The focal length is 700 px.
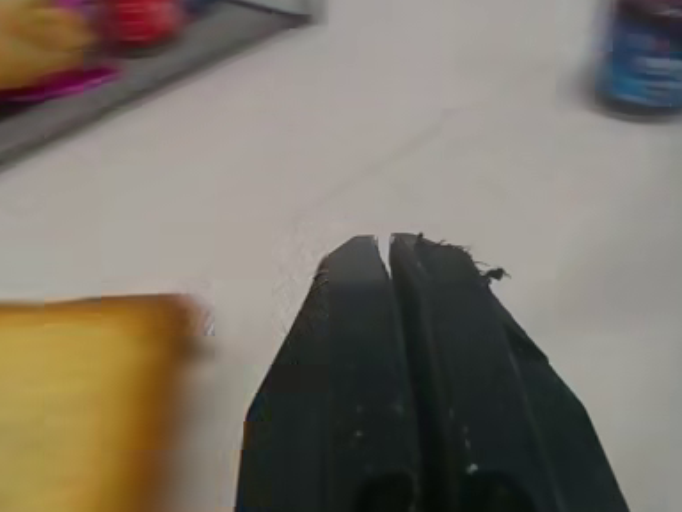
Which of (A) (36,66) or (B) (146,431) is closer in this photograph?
(B) (146,431)

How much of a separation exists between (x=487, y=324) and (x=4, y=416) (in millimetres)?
142

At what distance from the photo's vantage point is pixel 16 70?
406mm

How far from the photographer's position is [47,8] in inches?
15.84

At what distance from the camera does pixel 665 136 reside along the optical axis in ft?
1.142

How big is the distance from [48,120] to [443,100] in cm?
22.6

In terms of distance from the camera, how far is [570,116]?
37.0 centimetres

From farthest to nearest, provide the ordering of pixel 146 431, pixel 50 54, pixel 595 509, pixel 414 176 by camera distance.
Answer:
pixel 50 54
pixel 414 176
pixel 146 431
pixel 595 509

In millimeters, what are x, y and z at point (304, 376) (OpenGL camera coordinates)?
(-4, -12, -69)

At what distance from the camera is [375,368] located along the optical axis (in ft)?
0.221

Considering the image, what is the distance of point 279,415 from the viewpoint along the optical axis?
66 millimetres

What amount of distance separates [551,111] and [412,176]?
0.314ft

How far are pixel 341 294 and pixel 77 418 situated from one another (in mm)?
118

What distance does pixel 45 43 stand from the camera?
0.410 meters

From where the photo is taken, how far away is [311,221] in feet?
1.039

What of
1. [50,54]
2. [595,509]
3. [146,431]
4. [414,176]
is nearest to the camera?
[595,509]

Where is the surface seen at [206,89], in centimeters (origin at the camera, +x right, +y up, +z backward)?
(-8.1, 10.1, -42.2)

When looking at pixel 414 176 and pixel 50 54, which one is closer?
pixel 414 176

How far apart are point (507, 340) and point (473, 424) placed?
0.014m

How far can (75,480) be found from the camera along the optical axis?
0.530 feet

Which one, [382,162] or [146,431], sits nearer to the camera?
[146,431]

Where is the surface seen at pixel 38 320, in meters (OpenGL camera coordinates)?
(-0.084, -0.018, -0.197)

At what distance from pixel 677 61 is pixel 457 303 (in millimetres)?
324
